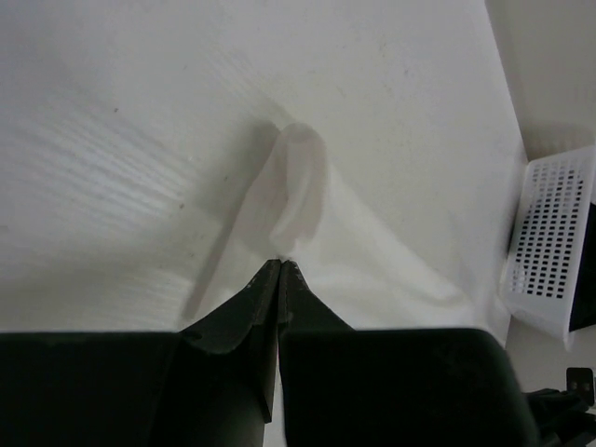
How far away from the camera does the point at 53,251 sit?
13.5 cm

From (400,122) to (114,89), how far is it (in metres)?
0.242

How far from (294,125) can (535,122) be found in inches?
24.16

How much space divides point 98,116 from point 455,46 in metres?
0.383

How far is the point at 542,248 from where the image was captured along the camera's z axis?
1.963 feet

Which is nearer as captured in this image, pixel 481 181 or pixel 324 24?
pixel 324 24

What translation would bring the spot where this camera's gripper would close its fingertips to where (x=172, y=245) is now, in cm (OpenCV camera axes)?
(-5.1, -0.9, 2.1)

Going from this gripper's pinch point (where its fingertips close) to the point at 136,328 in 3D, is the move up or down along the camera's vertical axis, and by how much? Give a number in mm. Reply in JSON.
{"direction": "down", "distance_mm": 28}

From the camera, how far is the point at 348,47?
0.820 feet

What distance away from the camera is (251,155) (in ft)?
0.652

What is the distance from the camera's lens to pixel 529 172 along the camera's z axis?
67.5 centimetres

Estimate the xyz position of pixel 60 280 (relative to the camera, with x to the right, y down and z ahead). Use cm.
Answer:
(-8.8, 2.0, 13.8)

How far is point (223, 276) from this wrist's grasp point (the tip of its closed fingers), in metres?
0.054

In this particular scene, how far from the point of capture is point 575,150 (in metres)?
0.630

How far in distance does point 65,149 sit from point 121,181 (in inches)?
0.91

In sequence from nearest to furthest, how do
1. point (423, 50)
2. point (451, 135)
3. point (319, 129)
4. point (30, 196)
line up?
point (30, 196)
point (319, 129)
point (423, 50)
point (451, 135)

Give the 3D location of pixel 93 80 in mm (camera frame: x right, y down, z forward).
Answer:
(-76, -57, 138)

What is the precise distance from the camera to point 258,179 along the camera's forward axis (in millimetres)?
204

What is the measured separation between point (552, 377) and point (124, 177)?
866 millimetres

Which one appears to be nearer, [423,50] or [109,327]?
[109,327]

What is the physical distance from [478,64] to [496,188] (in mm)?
202

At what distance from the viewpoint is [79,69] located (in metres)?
0.134

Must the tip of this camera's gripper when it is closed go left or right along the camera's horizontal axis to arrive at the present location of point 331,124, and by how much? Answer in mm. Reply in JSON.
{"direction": "right", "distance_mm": 32}

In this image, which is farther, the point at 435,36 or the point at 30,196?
the point at 435,36

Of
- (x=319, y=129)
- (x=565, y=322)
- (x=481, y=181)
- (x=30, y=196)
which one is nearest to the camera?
(x=30, y=196)

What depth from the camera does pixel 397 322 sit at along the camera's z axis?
34.8cm

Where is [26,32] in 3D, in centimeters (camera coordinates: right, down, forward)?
(-9.0, -6.7, 12.2)
